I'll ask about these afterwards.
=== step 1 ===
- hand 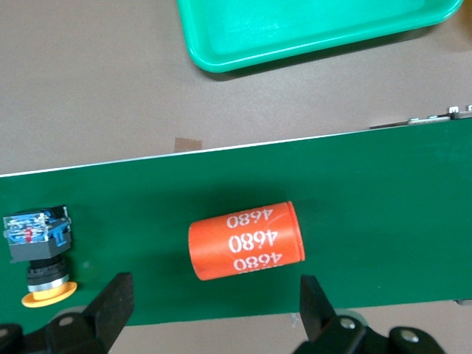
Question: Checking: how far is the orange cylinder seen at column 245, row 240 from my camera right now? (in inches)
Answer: around 7.4 inches

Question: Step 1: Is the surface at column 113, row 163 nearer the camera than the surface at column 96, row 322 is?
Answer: nope

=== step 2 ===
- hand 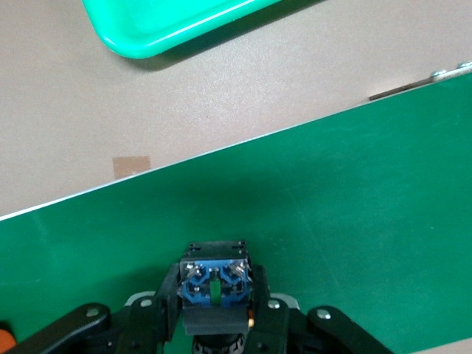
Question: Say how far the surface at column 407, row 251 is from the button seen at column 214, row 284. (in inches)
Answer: around 4.3 inches

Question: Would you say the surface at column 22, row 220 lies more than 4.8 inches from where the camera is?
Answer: yep

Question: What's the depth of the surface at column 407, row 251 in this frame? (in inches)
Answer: around 6.2 inches

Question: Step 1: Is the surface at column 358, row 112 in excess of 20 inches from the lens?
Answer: nope

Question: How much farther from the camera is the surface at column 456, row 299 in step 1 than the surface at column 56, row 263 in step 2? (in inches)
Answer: 3.2 inches

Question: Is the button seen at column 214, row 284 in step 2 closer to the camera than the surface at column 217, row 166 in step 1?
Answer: yep

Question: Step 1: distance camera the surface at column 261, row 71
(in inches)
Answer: around 11.4 inches

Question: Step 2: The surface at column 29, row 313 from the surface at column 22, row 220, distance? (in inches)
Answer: around 2.2 inches

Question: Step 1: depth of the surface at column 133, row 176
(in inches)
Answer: around 9.3 inches

